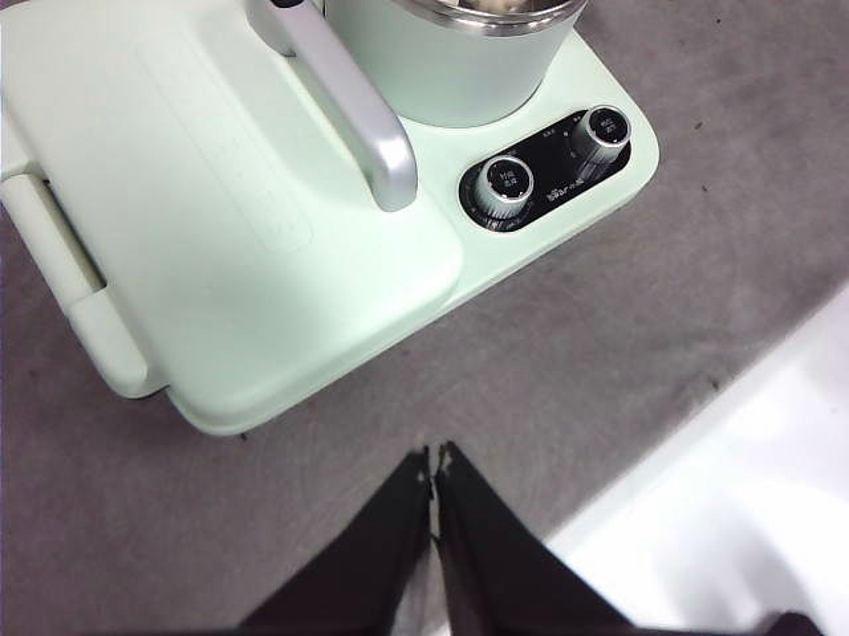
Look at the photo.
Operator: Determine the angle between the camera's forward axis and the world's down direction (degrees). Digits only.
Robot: 22
